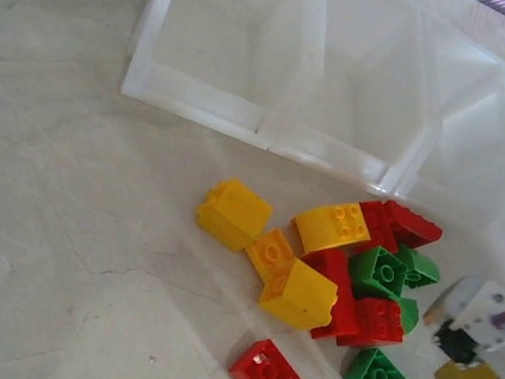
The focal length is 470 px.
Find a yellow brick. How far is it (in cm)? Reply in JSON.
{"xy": [301, 297], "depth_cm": 31.4}
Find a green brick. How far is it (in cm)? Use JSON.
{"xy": [373, 377], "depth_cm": 34.9}
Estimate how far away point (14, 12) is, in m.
0.336
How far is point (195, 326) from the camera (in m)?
0.321
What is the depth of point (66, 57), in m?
0.343
